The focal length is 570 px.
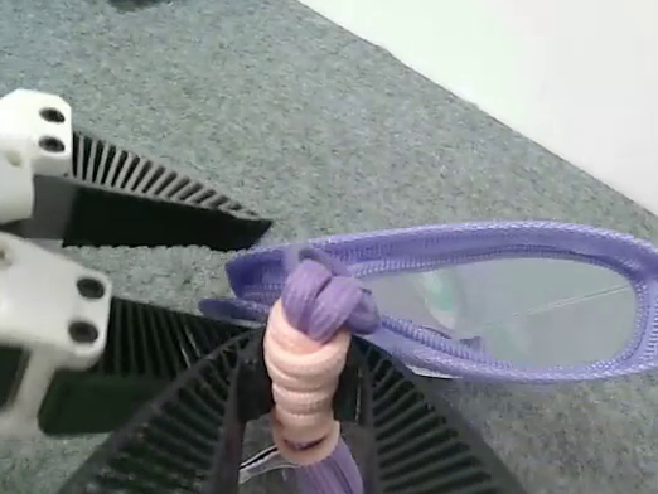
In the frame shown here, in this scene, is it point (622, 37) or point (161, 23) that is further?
point (161, 23)

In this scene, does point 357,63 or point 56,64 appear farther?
point 357,63

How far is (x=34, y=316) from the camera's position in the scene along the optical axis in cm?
11.3

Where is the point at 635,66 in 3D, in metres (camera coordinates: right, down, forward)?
(0.225, -0.133, 0.411)

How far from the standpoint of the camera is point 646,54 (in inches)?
15.85

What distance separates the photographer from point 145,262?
356mm

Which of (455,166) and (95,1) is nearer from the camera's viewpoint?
(455,166)

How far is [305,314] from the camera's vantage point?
4.43 inches

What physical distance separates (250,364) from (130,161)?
0.07 meters

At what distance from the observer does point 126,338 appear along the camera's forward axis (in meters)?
0.13

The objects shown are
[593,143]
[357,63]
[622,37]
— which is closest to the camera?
[622,37]

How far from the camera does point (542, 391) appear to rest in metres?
0.34

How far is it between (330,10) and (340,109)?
147 mm

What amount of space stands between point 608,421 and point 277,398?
284 millimetres

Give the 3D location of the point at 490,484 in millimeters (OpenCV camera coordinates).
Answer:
(23, 34, 83)

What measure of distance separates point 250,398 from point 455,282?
0.28 meters

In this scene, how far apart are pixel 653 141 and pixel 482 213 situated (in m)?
0.14

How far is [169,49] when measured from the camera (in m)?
0.50

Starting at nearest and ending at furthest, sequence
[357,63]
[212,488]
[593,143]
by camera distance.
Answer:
1. [212,488]
2. [593,143]
3. [357,63]

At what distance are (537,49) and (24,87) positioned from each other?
0.40 m

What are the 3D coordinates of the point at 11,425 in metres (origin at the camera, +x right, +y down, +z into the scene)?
(-0.067, 0.037, 0.122)

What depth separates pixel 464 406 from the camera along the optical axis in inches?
12.82

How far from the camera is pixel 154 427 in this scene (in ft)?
0.31
